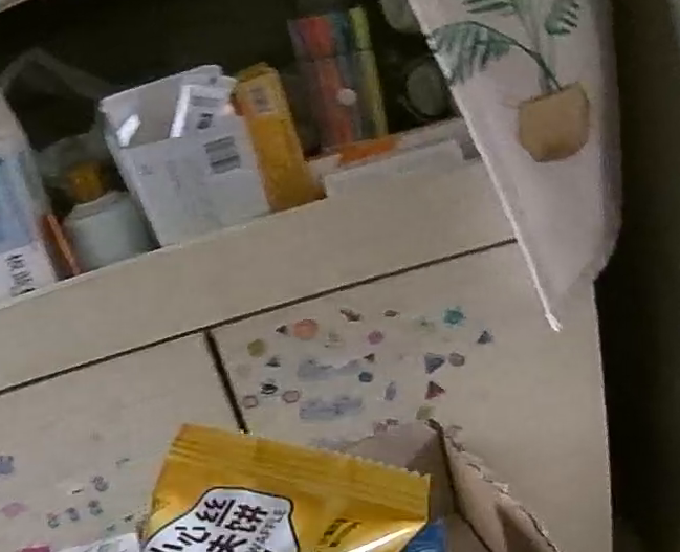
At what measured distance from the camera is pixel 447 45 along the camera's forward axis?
42.7cm

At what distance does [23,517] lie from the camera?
1.743 ft

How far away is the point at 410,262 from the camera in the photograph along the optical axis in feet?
1.663

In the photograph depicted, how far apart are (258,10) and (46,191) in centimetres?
19.6

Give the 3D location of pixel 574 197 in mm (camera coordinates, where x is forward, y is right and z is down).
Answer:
(490, 152, -54)

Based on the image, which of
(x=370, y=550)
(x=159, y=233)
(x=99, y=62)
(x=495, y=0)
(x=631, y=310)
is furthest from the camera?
(x=631, y=310)

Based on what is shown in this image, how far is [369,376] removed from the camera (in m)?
0.527

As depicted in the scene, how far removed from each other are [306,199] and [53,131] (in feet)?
0.656

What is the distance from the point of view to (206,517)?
0.136 meters

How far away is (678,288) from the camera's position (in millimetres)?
563

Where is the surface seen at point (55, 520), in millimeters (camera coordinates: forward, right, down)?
(534, -211, 179)

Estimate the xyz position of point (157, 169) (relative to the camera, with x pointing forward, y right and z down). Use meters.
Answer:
(0.458, -0.107, -0.066)

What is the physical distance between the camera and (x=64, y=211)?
518 mm

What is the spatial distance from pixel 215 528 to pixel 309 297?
0.375 m

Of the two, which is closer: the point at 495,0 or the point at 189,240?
the point at 495,0

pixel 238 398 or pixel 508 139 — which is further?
pixel 238 398

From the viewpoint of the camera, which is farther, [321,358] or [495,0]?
[321,358]

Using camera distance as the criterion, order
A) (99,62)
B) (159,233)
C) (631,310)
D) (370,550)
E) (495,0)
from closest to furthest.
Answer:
(370,550) → (495,0) → (159,233) → (99,62) → (631,310)

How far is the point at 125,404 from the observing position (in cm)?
51.2

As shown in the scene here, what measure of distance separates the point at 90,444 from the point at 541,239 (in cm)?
33.3

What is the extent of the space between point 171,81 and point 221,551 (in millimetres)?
355

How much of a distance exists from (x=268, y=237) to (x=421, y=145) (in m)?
0.117

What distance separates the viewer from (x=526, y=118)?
460 mm
